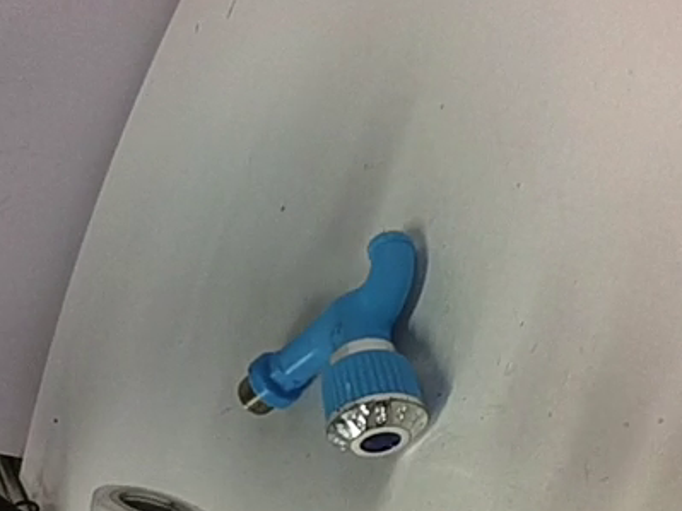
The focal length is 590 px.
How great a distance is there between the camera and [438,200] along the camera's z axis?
0.26m

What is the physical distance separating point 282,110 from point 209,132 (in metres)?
0.09

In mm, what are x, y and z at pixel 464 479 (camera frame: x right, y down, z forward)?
(46, 82, 203)

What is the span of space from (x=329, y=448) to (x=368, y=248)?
91 millimetres

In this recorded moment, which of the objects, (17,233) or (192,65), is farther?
(17,233)

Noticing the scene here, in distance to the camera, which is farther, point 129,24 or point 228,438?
point 129,24

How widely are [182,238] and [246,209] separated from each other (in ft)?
0.26

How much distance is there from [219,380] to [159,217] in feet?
0.59

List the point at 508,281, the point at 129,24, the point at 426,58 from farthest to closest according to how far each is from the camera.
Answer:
1. the point at 129,24
2. the point at 426,58
3. the point at 508,281

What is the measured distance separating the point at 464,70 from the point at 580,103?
6.9 centimetres

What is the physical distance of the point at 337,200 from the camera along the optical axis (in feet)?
1.00

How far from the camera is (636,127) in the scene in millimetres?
198

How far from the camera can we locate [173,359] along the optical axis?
14.80 inches

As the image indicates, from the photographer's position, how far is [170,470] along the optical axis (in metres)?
0.34

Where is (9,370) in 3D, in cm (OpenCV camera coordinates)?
(-36.5, 11.9, 56.9)

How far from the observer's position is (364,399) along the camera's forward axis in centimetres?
20.1

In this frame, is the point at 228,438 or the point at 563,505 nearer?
the point at 563,505

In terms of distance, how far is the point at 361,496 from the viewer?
0.23m

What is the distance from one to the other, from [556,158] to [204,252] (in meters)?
0.24

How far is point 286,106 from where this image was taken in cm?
37.1

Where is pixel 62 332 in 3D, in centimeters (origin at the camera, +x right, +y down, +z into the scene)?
(-28.9, 7.5, 56.0)

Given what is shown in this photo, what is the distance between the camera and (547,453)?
0.18 m

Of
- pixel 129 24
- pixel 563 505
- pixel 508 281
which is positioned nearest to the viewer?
pixel 563 505
